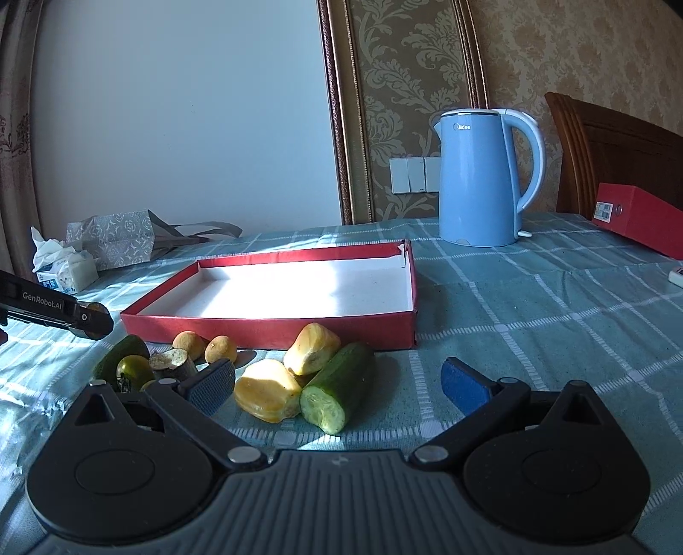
> From the viewpoint of this shot, is pixel x=471, y=49 under 40 centimetres away? (yes/no)
no
> Estimate depth: pixel x=315, y=56. Roughly is fine. Reply in plain English.
69 centimetres or so.
> How far away from the viewer does pixel x=496, y=484 sit? Roughly is fine. Reply in plain English.
That's 4 centimetres.
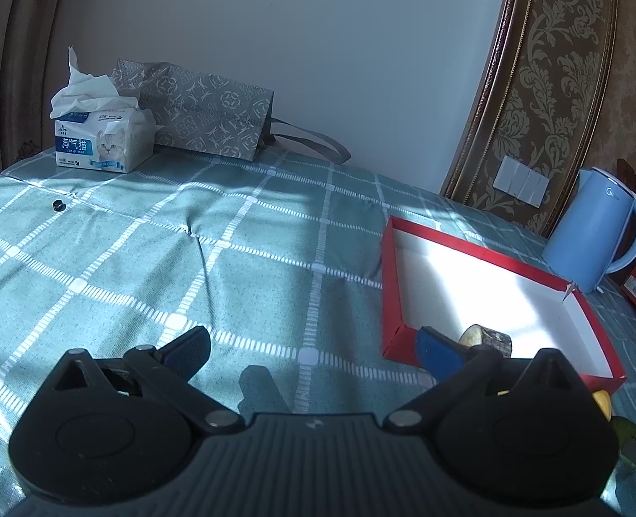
> From the viewpoint of this shot, is pixel x=561, y=316 under 25 centimetres away? (yes/no)
no
> Estimate depth: pixel x=254, y=464. Roughly is fine. Reply in plain English.
5 centimetres or so.
> How far away from the viewer does pixel x=118, y=116 sit? Roughly is fine. Reply in plain English.
That's 30 centimetres.
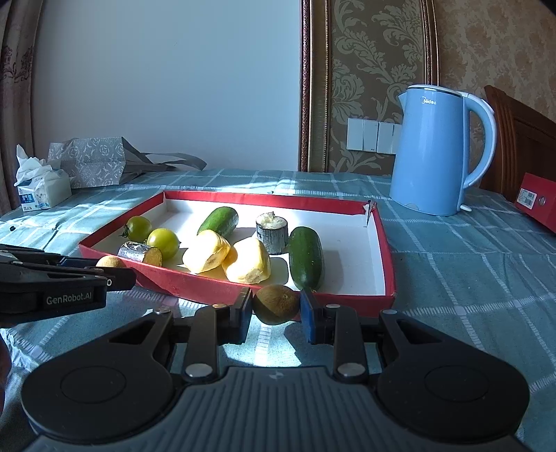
> From the viewpoint of this shot, is pixel x=263, y=336 under 12 centimetres away? (yes/no)
no
> Estimate depth: pixel x=331, y=253. Roughly is fine. Reply in plain English.
28 centimetres or so.
> How far away from the viewer does pixel x=285, y=151 sit? Roughly is fine. Reply in plain English.
That's 73 centimetres.
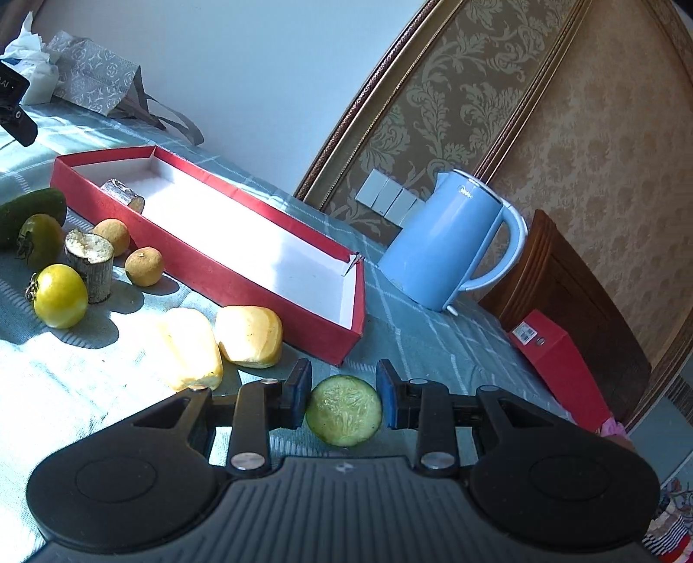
> From the viewpoint of this shot, is pixel x=607, y=215 under 41 centimetres away? (yes/no)
no
> Estimate depth: pixel x=332, y=48. Roughly is fine. Reply in plain English.
64 centimetres or so.
> How far away from the viewer does pixel x=321, y=129 sit? Roughly is fine. Reply in plain English.
That's 72 centimetres.
